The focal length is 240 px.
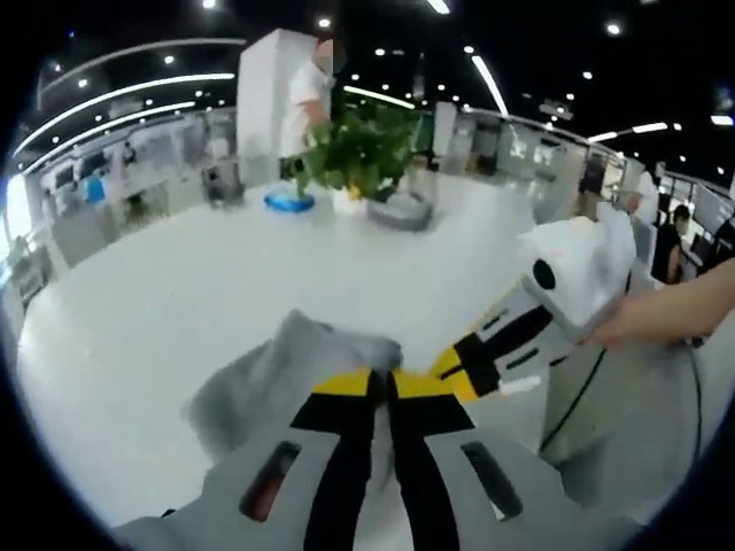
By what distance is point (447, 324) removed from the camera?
1.150 ft

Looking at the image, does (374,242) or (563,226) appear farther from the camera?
(374,242)

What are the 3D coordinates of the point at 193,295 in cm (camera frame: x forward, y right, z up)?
(34.6, -32.8, -5.2)

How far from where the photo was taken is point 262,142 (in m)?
2.744

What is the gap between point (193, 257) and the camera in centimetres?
45.3

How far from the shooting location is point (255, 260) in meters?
0.465

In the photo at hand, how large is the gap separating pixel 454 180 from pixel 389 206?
3.341ft

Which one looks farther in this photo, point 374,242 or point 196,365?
point 374,242

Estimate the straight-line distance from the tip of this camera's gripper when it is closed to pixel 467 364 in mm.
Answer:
92

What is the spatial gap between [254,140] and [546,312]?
3.732 m

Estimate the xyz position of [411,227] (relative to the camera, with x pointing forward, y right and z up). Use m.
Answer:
(0.637, 0.092, 0.102)

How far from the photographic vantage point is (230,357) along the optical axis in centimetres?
25.9

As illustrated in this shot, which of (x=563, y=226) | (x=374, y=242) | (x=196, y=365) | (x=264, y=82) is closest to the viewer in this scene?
(x=563, y=226)

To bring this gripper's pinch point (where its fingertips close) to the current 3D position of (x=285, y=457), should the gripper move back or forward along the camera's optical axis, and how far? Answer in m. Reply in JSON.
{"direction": "back", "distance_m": 0.075}

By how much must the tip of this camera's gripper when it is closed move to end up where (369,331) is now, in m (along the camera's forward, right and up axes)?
(0.205, -0.008, -0.038)

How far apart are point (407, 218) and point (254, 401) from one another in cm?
54.4

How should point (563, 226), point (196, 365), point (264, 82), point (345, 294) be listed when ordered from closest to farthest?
point (563, 226) → point (196, 365) → point (345, 294) → point (264, 82)

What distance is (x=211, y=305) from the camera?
0.334 metres

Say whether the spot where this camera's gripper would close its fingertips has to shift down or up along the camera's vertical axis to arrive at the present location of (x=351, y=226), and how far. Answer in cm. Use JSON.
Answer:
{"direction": "up", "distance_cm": 15.6}

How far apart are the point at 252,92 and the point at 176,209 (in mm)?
2084

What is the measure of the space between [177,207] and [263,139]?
58.31 inches

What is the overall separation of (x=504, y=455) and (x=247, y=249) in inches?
22.49

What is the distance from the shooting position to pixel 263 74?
7.658 feet

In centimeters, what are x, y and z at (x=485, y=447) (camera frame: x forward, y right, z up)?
(5.0, 3.0, -5.1)

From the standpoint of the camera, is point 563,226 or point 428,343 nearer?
point 563,226

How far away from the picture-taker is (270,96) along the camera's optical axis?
7.922ft

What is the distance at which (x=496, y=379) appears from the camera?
0.490ft
